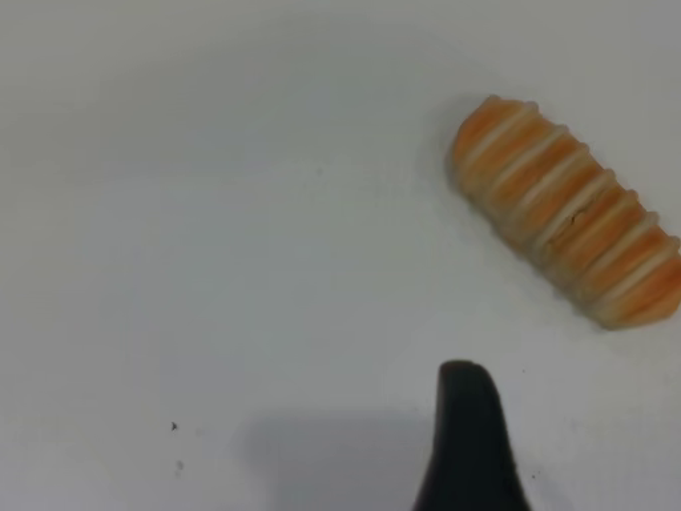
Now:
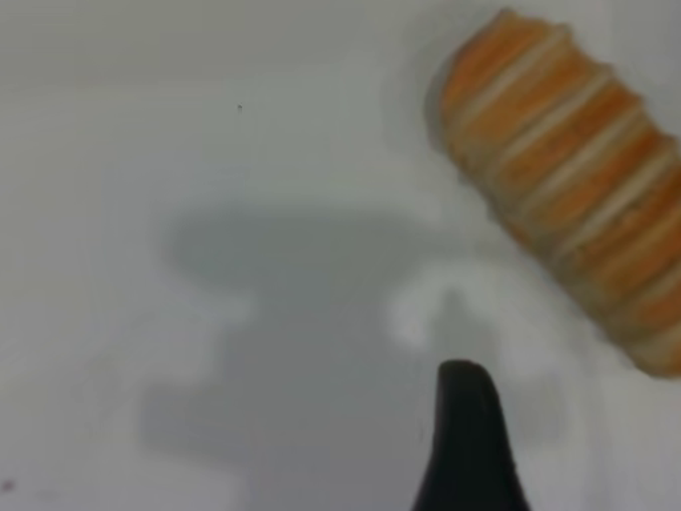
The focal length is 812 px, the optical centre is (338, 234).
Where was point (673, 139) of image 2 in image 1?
[610, 170]
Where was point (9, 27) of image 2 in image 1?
[167, 128]
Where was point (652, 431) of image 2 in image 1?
[620, 379]
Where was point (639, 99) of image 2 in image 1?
[585, 146]
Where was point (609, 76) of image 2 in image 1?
[563, 132]
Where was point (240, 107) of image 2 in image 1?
[317, 170]
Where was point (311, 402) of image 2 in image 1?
[373, 364]
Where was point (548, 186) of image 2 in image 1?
[524, 202]
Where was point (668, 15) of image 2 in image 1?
[609, 96]
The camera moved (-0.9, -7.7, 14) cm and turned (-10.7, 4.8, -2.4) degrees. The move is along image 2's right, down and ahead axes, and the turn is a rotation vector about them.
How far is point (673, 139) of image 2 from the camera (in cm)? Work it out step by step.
Same point in image 1: (610, 170)
Lens distortion: small
Without the rotation = (610, 170) rotated by (10.7, -4.8, 2.4) degrees = (549, 27)
Shift in x = 549 - 673 = -124 px
Pixels from centre = 549 - 338 = 211 px
Depth = (focal length * move right - pixels from centre * move ahead) / shift = (812 * (-0.9) - 211 * 14) / (-124) = (-730.8 - 2954) / (-124) = -3684.8 / (-124) = 29.7 cm
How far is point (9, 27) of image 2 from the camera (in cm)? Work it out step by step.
Same point in image 1: (167, 128)
Lens distortion: small
Without the rotation = (167, 128) rotated by (10.7, -4.8, 2.4) degrees = (93, -45)
Shift in x = 93 - 9 = 84 px
Pixels from centre = 93 - 338 = -245 px
Depth = (focal length * move right - pixels from centre * move ahead) / shift = (812 * (-0.9) - (-245) * 14) / 84 = (-730.8 - (-3430)) / 84 = 2699.2 / 84 = 32.1 cm
